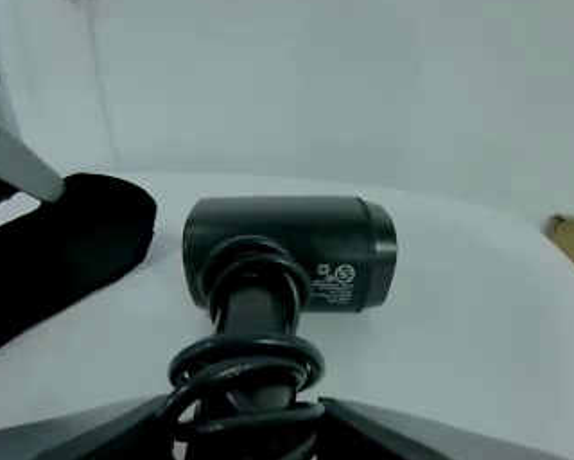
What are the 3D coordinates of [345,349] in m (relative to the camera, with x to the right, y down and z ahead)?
(0.036, 0.070, 0.152)

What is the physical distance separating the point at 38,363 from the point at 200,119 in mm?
542

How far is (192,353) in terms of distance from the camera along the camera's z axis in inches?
3.55

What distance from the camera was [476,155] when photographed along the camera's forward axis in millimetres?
496

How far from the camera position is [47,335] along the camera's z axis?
0.14 m

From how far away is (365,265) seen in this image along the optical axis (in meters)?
0.14

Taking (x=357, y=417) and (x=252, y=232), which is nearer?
(x=357, y=417)

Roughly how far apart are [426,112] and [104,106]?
0.72 metres

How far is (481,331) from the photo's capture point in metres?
0.16

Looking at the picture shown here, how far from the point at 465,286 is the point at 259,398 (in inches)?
8.06

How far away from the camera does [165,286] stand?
0.20 meters

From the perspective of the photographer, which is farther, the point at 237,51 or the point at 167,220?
the point at 237,51

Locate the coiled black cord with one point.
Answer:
(239, 430)

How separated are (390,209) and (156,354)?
12.48 inches

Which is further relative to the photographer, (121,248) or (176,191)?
(176,191)

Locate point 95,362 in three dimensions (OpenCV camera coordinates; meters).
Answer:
(-0.119, 0.081, 0.131)

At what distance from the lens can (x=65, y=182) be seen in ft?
0.59

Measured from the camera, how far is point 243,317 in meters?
0.11
